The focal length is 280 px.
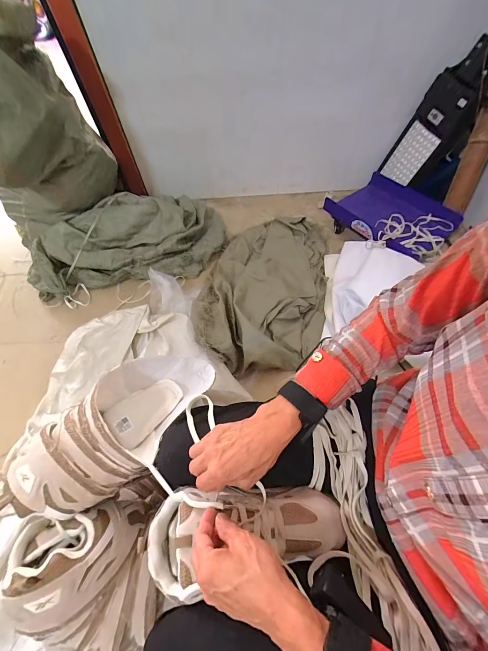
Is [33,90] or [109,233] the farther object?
[109,233]

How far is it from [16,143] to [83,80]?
406 millimetres

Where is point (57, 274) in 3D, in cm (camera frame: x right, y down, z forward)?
(-68.0, -18.7, 103.8)

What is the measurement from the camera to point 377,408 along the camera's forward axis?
1.209 ft

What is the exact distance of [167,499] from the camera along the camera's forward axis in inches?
15.16

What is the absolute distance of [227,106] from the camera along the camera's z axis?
3.032 ft

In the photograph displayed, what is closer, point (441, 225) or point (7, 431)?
point (7, 431)

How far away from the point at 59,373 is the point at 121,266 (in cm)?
41.6

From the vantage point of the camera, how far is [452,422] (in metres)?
0.195

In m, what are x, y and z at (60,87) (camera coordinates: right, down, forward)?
(-0.584, -0.756, 0.904)

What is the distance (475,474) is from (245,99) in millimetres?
1039

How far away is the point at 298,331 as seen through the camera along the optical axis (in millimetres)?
908

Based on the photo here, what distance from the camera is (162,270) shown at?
107.8 cm

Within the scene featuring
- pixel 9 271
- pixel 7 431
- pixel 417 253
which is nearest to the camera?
pixel 7 431

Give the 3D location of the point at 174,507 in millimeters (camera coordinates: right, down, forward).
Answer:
(-95, 248, 387)

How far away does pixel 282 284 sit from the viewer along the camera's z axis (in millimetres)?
989

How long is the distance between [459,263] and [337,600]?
12.82 inches

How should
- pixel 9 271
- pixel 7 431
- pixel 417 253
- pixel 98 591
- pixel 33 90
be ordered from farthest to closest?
pixel 9 271
pixel 417 253
pixel 7 431
pixel 33 90
pixel 98 591

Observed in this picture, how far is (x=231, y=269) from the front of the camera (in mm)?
1070

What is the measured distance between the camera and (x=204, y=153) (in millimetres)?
1228

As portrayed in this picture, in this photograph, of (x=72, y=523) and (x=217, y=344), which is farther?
(x=217, y=344)

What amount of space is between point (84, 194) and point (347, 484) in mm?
1214

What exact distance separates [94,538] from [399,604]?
1.175ft
